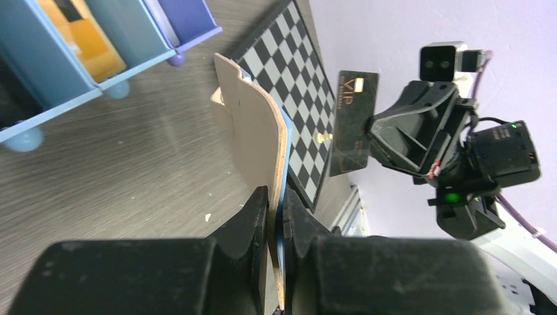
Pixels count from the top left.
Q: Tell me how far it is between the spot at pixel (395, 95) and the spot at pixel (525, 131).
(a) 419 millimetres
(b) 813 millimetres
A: (a) 419 millimetres
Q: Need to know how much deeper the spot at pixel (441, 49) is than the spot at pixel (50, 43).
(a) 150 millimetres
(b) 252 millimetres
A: (a) 150 millimetres
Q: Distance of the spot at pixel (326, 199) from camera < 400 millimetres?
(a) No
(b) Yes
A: (a) No
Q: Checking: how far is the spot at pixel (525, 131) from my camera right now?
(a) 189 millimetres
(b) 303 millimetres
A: (b) 303 millimetres
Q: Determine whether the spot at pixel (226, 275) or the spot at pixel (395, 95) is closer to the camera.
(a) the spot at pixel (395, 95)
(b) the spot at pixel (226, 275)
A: (b) the spot at pixel (226, 275)
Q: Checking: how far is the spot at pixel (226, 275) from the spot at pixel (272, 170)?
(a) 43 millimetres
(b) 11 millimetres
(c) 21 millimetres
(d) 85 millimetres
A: (d) 85 millimetres
